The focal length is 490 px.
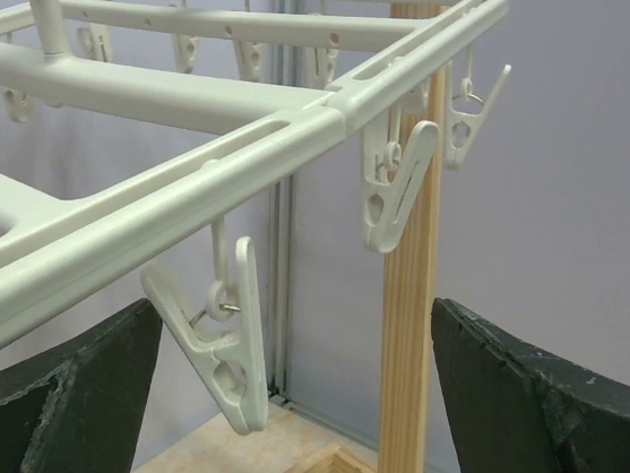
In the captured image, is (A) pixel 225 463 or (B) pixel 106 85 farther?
(A) pixel 225 463

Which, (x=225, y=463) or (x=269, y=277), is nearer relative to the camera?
(x=225, y=463)

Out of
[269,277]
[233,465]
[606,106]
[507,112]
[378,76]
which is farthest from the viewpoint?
[269,277]

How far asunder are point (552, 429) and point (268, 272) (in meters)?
0.712

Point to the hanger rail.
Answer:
(146, 215)

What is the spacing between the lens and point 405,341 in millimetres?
457

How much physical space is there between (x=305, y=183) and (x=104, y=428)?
64.9 cm

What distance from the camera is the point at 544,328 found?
583mm

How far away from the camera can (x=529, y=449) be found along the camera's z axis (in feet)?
0.289

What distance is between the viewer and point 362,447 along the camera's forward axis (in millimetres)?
677

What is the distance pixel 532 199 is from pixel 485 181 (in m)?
0.056

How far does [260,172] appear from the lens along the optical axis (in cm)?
12.4

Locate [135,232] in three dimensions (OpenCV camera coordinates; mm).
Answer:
(-38, -1, 102)

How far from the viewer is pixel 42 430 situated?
0.078 m

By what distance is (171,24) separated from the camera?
24.5 centimetres

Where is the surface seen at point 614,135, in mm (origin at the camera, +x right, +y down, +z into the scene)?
(304, -103, 509)

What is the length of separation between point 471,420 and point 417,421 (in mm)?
378

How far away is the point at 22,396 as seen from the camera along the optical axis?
0.074m
